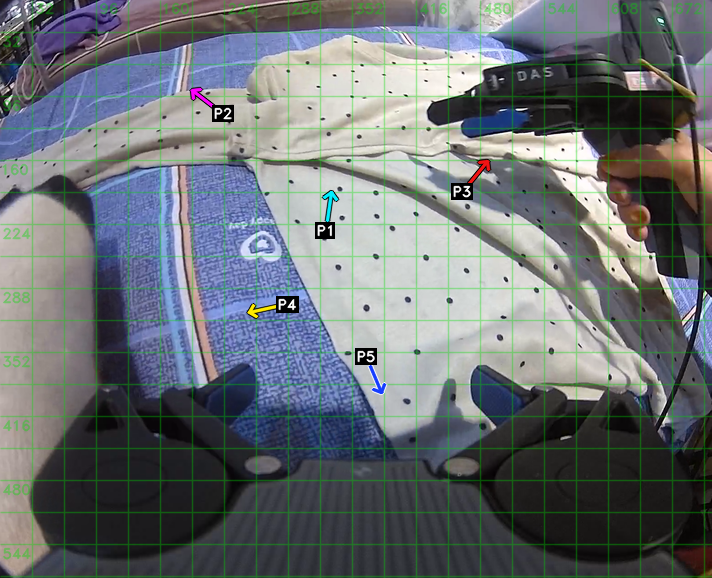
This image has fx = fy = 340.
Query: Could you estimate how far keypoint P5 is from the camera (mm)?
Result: 186 millimeters
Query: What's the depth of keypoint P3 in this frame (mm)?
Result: 290 millimeters
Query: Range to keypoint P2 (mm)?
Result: 300 millimeters
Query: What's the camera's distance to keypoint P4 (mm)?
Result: 203 millimeters
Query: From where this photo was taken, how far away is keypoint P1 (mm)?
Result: 258 millimeters
